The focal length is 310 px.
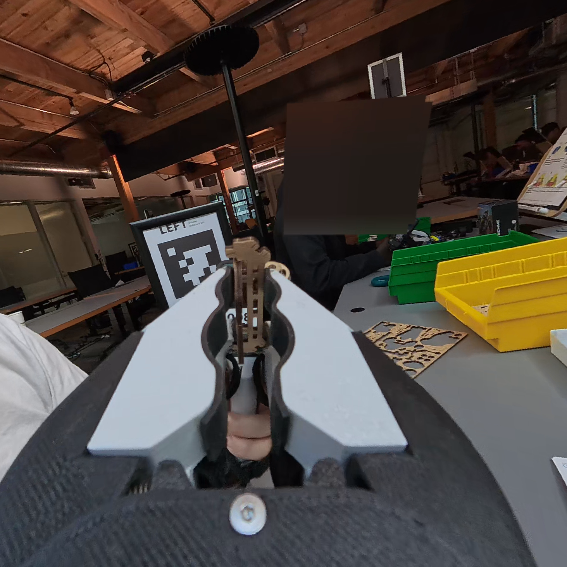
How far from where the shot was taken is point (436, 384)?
17.20 inches

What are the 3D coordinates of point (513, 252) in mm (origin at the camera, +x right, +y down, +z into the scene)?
(417, -54, 629)

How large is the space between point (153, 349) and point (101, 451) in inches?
1.17

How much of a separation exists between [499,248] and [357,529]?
0.979 meters

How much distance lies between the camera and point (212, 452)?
0.238ft

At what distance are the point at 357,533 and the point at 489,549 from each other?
22mm

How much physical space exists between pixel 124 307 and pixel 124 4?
3.097m

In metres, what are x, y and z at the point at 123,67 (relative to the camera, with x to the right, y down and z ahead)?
(-2.129, -2.797, 4.004)

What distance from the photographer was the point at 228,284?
12.5cm

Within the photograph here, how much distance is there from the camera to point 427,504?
0.183 feet

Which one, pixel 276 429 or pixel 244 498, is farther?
pixel 276 429

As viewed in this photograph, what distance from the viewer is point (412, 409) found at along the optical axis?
73mm

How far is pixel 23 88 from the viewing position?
145.12 inches

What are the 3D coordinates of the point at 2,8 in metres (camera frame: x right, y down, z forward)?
(-2.603, -2.508, 2.726)

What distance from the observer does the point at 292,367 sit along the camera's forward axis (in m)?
0.082

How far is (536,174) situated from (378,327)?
101.8cm

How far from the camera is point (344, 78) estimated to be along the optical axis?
15.283 feet

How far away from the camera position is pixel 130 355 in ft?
0.267

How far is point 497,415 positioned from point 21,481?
0.432 metres
